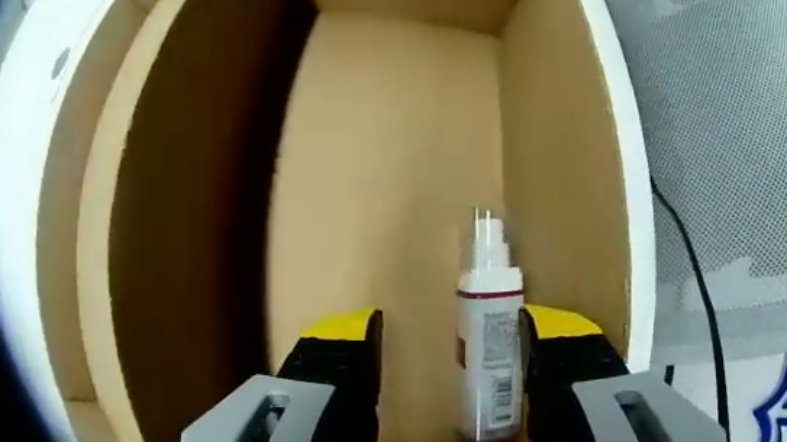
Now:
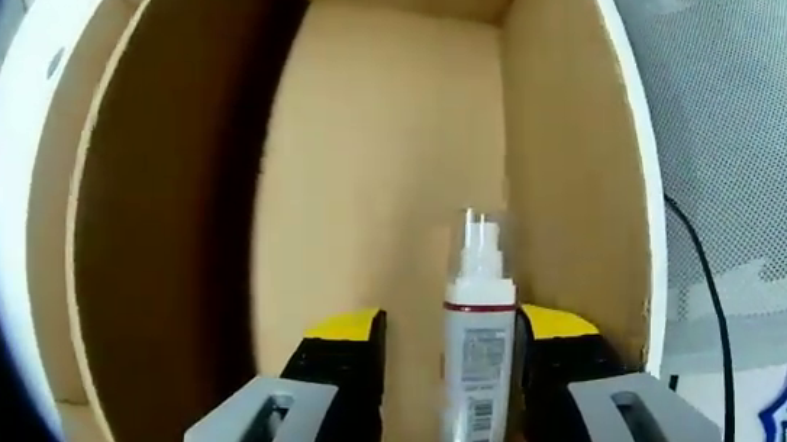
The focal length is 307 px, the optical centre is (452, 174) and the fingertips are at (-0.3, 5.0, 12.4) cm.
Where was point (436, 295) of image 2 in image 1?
[447, 286]
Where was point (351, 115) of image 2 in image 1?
[360, 119]
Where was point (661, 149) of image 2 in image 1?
[653, 151]
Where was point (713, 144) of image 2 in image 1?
[706, 145]
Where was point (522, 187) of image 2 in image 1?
[518, 188]
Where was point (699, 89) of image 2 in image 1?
[691, 91]
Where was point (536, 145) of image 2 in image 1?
[532, 149]
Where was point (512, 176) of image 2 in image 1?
[508, 177]
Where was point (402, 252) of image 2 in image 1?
[404, 249]
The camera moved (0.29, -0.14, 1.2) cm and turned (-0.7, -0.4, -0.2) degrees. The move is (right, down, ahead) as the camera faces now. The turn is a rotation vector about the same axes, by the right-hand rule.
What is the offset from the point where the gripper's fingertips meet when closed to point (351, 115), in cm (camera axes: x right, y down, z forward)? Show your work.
Same point in image 1: (360, 119)
Lens distortion: too large to triangulate
Depth by eye ≈ 14.6 cm
Right of the camera ≈ -5.1 cm
Down from the camera ≈ -3.0 cm
From the fingertips = (right, down, depth) - fingertips = (-5.1, -3.0, 14.6) - (-0.3, 5.0, 12.4) = (-4.8, -8.0, 2.2) cm
Would closing now pinch that exact spot? no
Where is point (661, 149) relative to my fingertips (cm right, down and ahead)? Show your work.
Same point in image 1: (653, 151)
Lens distortion: too large to triangulate
Depth by eye ≈ 23.3 cm
Right of the camera ≈ 19.1 cm
Down from the camera ≈ -2.2 cm
From the fingertips = (right, down, depth) - fingertips = (19.1, -2.2, 23.3) - (-0.3, 5.0, 12.4) = (19.4, -7.2, 10.9) cm
Would closing now pinch that exact spot? no
